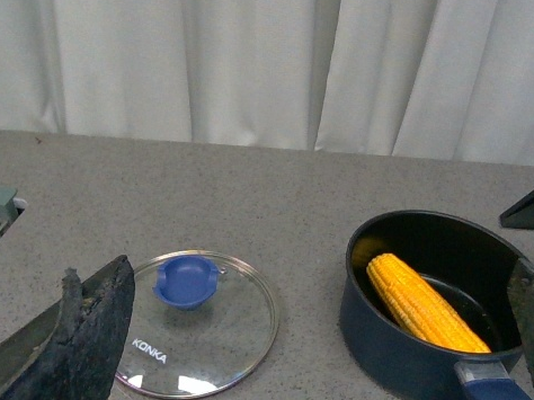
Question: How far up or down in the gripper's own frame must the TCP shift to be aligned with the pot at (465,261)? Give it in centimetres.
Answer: Down by 22.1 centimetres

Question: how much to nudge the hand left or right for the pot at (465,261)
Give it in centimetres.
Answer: Right by 18.1 centimetres

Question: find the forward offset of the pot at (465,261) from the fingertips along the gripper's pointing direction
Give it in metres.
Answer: 0.276 metres

